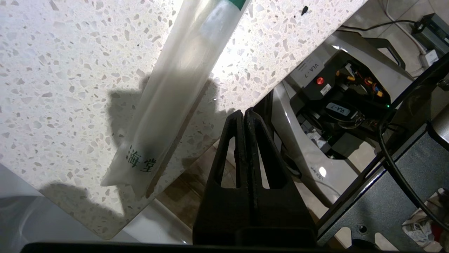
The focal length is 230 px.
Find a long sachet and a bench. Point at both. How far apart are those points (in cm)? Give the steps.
Long sachet: at (168, 95), depth ≈ 13.7 cm
Bench: at (52, 88), depth ≈ 14.2 cm
Gap in the image plane ≈ 7.4 cm
Depth gap = 14.2 - 13.7 = 0.5 cm
Distance = √(gap in the image plane² + depth gap²) = √(7.4² + 0.5²) = 7.4 cm
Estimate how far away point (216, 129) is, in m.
0.16
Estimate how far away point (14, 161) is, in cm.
14.9
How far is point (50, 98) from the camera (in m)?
0.14
